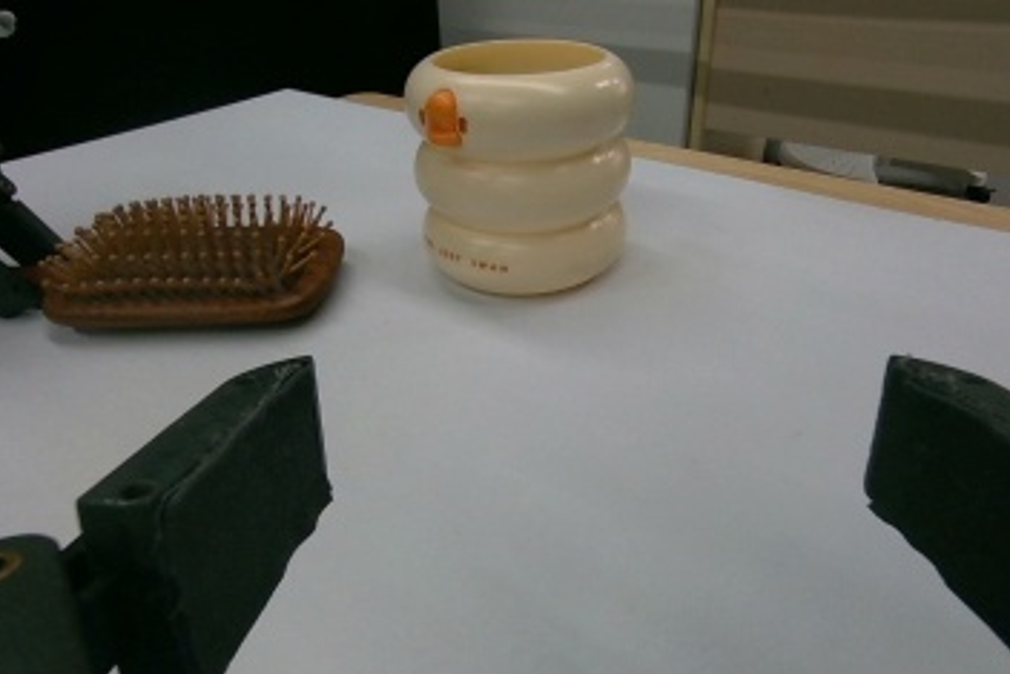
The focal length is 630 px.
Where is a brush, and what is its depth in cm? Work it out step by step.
Position in the image: (196, 265)
Edge pixels: (44, 262), (340, 262)
Span in the image = 340 - 44 = 296 px
Physical span ≈ 13.2 cm
Distance = focal length · physical span / span in the image = 630 · 13.2 / 296 = 28.1 cm
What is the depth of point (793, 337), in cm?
26.7
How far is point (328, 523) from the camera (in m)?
0.192
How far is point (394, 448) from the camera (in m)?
0.218
